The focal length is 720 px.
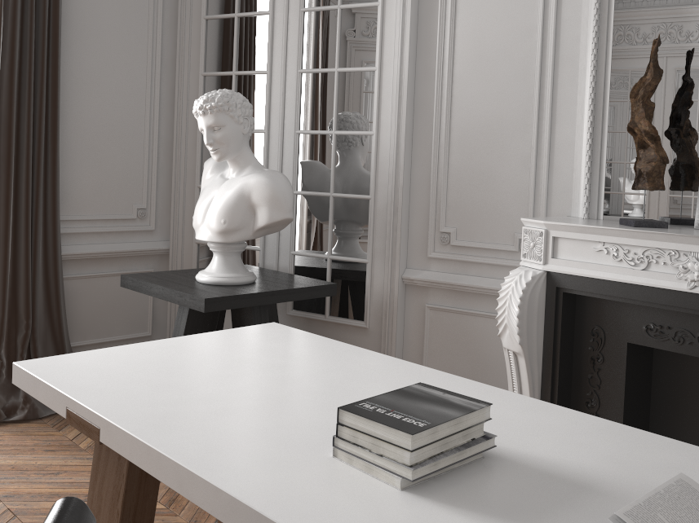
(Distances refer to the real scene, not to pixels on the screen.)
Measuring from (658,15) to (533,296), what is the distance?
1275 mm

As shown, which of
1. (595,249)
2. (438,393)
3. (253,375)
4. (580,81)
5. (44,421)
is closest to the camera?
(438,393)

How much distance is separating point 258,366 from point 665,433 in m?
1.83

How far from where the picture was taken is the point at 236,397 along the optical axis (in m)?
1.82

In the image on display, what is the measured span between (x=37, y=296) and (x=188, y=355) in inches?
81.0

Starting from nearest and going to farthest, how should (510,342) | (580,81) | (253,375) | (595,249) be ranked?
(253,375), (595,249), (510,342), (580,81)

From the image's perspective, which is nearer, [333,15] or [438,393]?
[438,393]

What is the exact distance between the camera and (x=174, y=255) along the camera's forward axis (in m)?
4.44

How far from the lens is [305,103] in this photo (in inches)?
153

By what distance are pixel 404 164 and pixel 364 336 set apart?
0.93 metres

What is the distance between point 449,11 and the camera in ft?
11.4

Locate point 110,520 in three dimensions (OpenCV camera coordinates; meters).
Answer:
(-0.57, 0.62, 1.82)

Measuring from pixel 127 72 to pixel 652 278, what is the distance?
10.2ft

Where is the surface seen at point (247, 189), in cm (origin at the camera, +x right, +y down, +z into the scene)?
(-47, -33, 332)

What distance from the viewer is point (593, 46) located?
302 cm

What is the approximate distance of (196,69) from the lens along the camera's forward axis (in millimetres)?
4247

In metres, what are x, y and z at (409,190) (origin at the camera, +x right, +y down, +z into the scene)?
(0.31, -0.37, 3.67)

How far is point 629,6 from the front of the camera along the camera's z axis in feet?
9.65

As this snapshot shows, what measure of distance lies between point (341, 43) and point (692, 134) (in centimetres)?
182

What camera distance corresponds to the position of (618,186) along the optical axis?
9.98 ft

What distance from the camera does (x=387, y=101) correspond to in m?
3.62

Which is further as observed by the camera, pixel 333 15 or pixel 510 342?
pixel 333 15

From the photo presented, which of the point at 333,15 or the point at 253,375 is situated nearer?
the point at 253,375
